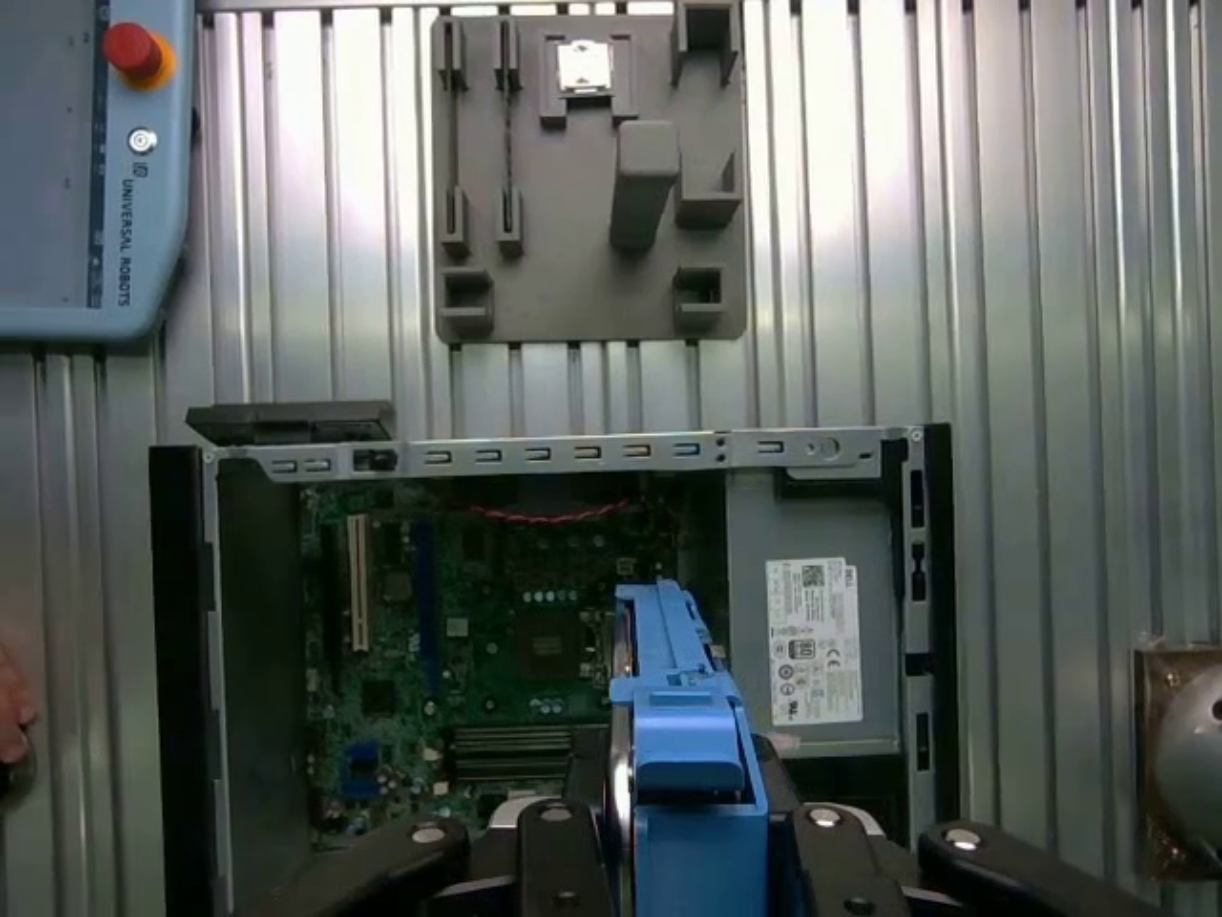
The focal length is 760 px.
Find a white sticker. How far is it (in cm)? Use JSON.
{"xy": [812, 593], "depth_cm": 35.4}
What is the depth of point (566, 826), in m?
0.10
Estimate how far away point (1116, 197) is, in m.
0.52
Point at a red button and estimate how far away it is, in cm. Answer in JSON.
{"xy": [128, 46], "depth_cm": 44.9}
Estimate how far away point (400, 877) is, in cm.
9.5
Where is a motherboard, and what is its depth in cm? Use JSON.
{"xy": [461, 616], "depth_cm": 49.1}
